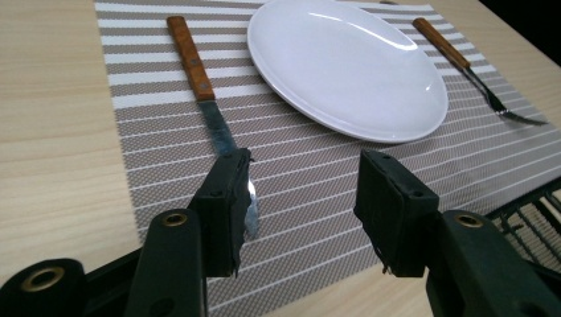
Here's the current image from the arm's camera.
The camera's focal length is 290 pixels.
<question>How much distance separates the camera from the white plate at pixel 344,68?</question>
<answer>11.1 inches</answer>
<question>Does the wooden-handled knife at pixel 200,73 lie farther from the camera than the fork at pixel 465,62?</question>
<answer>no</answer>
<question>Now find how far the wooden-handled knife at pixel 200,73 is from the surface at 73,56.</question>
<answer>3.6 inches</answer>
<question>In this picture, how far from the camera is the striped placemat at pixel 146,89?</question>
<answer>8.2 inches</answer>
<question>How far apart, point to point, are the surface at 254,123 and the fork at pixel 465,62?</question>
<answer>11.3 inches</answer>
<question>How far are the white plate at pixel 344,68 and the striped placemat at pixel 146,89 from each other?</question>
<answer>7.1 inches</answer>
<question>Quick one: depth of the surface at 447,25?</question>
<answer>16.5 inches</answer>
